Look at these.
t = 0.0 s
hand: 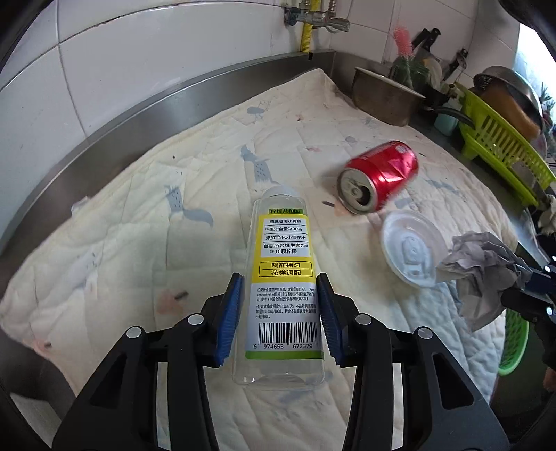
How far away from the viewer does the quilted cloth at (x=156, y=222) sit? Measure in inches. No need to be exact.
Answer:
8 inches
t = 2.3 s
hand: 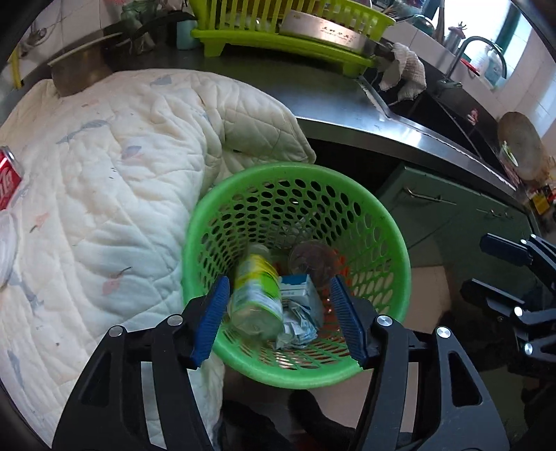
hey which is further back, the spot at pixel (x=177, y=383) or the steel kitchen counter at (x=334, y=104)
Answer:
the steel kitchen counter at (x=334, y=104)
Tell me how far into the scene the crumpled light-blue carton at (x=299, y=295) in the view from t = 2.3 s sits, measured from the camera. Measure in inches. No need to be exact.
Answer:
11 inches
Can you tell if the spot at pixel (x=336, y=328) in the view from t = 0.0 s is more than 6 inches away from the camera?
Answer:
no
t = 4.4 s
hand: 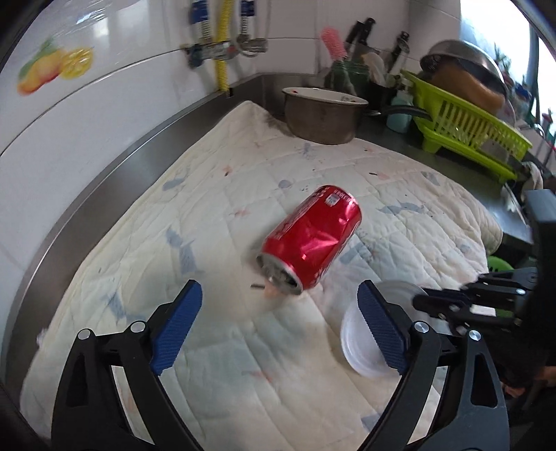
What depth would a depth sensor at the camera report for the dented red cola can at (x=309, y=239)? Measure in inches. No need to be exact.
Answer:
7 inches
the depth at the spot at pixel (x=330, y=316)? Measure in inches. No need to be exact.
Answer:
8 inches
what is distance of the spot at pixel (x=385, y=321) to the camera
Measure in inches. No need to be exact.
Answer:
3 inches
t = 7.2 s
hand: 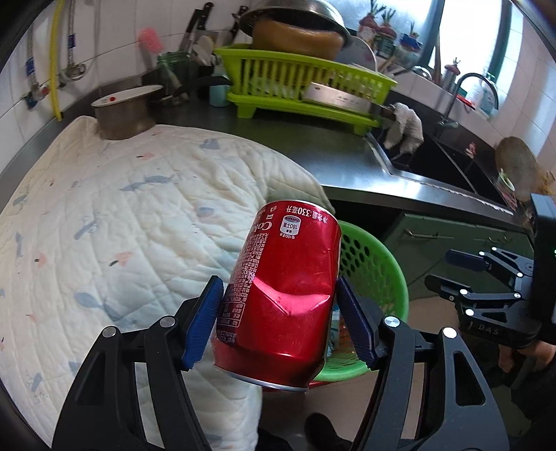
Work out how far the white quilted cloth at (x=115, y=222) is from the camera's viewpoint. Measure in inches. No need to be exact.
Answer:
9 inches
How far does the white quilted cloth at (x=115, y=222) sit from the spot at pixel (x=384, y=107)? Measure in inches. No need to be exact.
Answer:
22 inches
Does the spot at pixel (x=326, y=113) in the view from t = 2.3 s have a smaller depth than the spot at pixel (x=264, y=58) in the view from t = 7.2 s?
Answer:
yes
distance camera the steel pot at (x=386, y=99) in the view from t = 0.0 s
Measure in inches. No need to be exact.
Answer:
14 inches
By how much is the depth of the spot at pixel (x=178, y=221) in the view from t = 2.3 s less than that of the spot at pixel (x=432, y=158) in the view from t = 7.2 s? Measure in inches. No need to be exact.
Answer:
19 inches
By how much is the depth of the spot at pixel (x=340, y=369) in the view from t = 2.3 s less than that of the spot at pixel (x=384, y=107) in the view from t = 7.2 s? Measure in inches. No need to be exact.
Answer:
9 inches
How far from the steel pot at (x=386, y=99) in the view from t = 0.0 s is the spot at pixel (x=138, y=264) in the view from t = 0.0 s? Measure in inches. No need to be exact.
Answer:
20 inches
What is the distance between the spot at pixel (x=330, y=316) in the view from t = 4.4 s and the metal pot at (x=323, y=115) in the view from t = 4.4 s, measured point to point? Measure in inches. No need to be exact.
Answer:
14 inches
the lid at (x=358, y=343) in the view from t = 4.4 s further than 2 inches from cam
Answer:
yes
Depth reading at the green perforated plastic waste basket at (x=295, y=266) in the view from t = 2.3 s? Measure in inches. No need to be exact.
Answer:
14 inches
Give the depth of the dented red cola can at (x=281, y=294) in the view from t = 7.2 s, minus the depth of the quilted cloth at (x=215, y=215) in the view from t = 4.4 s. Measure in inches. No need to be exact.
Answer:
-7 inches
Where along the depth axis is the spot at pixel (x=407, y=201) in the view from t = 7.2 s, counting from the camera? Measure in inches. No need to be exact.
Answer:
15 inches
